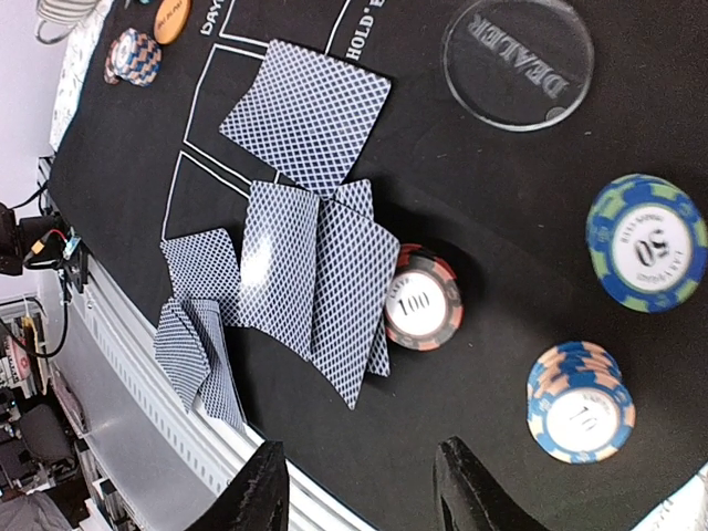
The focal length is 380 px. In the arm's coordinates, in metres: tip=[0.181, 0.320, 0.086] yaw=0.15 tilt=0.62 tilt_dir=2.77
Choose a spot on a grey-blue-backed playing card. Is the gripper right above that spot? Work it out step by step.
Grey-blue-backed playing card: pixel (281, 215)
Spot straight below the gripper: (452, 359)
Error right in the image: about -0.086 m
Error up in the image: about 0.064 m
Image right, in the arm's axes = (cos(yaw), sin(yaw)) = (cos(0.15), sin(0.15)) = (0.989, 0.149)
Image up, in the arm's axes = (-sin(yaw), cos(yaw)) = (-0.149, 0.989)
Move = error right * image right + error up * image up = -0.086 * (0.989, 0.149) + 0.064 * (-0.149, 0.989) = (-0.095, 0.050) m
Goal = tip + move = (0.181, 0.320) + (-0.095, 0.050) = (0.086, 0.370) m
Length of the move = sqrt((-0.095)^2 + 0.050^2) = 0.107 m
Lined up (within 0.02 m)? 0.107 >= 0.02, so no
